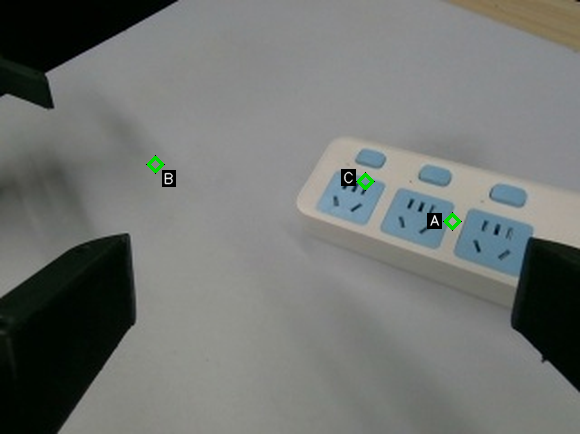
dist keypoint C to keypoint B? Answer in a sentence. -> They're about 19.0 cm apart.
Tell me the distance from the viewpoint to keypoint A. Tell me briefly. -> Maybe 22.6 cm.
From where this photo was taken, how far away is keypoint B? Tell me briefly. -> Around 34.1 cm.
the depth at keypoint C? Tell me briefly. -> Depth: 25.1 cm.
